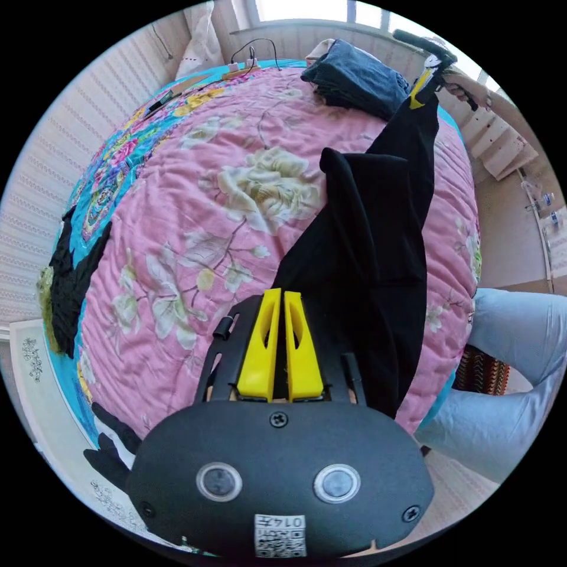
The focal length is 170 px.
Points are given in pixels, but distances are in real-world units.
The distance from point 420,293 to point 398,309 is 5.7 cm.
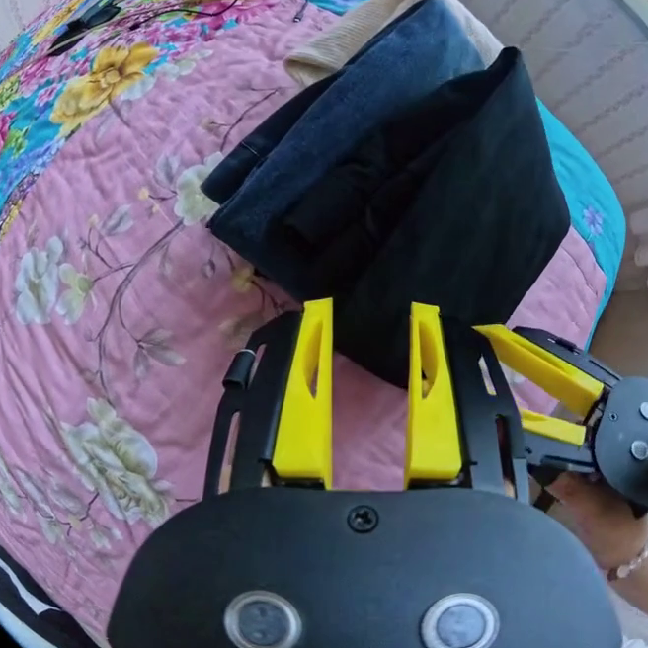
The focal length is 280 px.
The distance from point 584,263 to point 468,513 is 53.3 cm.
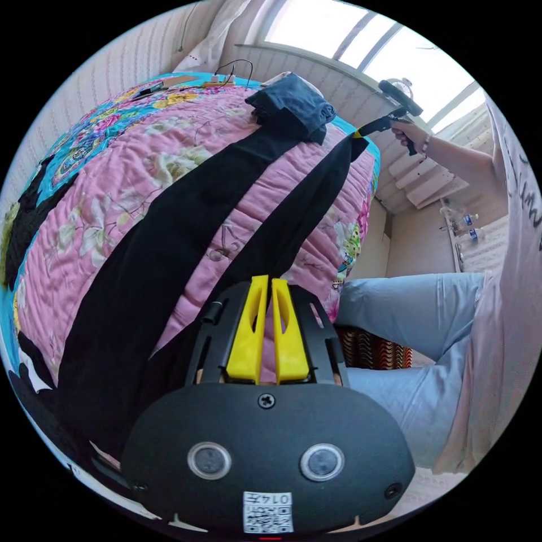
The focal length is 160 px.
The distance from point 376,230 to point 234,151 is 171.2 cm.
